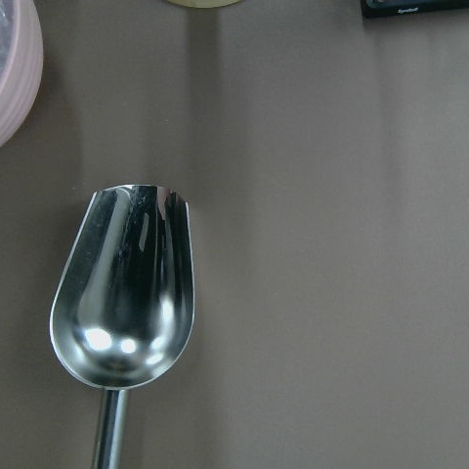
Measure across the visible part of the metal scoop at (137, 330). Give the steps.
Real span ~ 9.5 cm
Opposite edges: (54, 303), (183, 346)
Apparent span = sqrt((183 - 54)**2 + (346 - 303)**2) = 136 px
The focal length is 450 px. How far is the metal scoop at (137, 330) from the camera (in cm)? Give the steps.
Distance from the camera = focal length * real span / apparent span = 450 * 9.5 / 136 = 31.4 cm
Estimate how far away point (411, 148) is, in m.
0.365
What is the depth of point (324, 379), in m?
0.359
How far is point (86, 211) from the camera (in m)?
0.354
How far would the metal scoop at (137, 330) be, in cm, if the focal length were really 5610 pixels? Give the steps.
Distance from the camera = focal length * real span / apparent span = 5610 * 9.5 / 136 = 391.9 cm
